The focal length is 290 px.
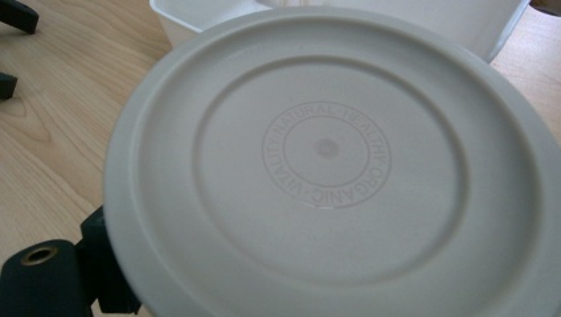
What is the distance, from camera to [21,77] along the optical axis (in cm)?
24.7

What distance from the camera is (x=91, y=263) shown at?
6.2cm

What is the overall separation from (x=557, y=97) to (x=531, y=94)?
19mm

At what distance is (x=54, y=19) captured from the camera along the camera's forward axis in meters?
0.30

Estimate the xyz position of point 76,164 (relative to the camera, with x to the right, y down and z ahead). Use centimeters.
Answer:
(-13.9, 0.4, 19.4)

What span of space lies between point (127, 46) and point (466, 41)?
28.8 centimetres

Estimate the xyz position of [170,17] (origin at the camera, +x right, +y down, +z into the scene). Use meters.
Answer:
(-0.077, -0.099, 0.200)

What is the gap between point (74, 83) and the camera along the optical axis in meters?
0.24

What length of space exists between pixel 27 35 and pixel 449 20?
0.38m

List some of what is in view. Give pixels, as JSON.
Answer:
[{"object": "lid", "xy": [324, 152]}]

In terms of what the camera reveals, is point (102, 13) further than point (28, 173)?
Yes

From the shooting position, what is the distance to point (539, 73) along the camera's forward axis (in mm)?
240

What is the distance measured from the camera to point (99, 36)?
27.9cm

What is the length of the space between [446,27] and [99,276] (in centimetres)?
26.1

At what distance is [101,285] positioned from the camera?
0.06m

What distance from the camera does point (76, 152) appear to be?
0.656 feet

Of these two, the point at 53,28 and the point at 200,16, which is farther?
the point at 53,28

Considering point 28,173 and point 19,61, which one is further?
point 19,61
